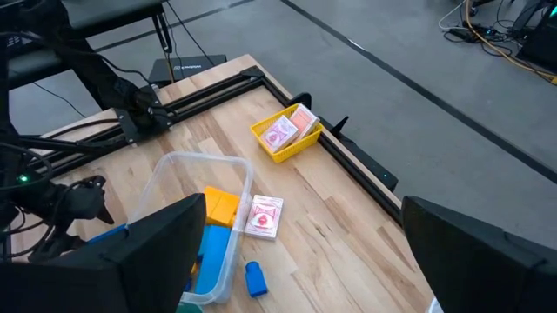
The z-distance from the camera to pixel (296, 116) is 73 centimeters.
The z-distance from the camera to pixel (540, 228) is 144 centimeters.
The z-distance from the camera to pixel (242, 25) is 281 centimeters.
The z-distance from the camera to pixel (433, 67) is 227 centimeters.
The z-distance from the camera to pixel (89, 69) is 58 centimeters.
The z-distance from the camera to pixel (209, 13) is 298 centimeters.
